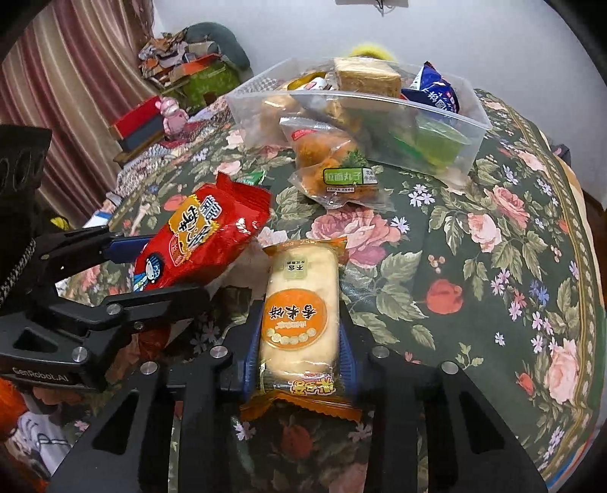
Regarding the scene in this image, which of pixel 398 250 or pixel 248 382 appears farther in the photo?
pixel 398 250

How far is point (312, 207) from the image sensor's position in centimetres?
17.4

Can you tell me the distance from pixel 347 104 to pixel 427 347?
186mm

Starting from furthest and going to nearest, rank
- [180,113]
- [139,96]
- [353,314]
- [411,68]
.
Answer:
[139,96] > [180,113] > [411,68] > [353,314]

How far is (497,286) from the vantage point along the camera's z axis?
11.5 centimetres

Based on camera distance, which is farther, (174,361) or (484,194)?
(484,194)

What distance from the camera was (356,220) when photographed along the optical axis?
16.1cm

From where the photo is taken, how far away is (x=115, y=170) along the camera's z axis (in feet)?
3.970

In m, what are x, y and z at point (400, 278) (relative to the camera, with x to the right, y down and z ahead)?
(0.063, 0.016, 0.133)

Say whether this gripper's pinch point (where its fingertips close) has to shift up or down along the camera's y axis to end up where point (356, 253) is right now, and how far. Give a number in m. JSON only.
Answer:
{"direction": "up", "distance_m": 0.036}

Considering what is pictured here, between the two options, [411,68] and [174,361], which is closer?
[174,361]

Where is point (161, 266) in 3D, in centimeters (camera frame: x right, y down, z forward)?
(-7.4, 0.8, 11.4)

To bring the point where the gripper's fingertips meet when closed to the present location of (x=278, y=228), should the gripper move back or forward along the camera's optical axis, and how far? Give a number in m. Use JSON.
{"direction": "forward", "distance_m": 0.038}

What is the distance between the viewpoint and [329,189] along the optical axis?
0.513 feet

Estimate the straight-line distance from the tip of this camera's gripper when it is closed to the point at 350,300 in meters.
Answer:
0.031

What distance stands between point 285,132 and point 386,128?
0.284 ft

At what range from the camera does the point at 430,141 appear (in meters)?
0.157

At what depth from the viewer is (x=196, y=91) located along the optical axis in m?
1.158

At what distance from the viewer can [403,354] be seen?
0.106 metres

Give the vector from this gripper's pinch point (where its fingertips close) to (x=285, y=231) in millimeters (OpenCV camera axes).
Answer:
(-9, -51, 35)

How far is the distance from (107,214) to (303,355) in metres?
0.861

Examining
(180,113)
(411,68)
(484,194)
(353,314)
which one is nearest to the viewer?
(353,314)

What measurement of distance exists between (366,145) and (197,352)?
21.4cm

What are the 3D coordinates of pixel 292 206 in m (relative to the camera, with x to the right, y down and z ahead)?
(-0.003, -0.035, 0.177)

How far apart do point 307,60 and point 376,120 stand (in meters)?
0.195

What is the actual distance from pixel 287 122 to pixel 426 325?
18.6 cm

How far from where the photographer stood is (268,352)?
8.3 centimetres
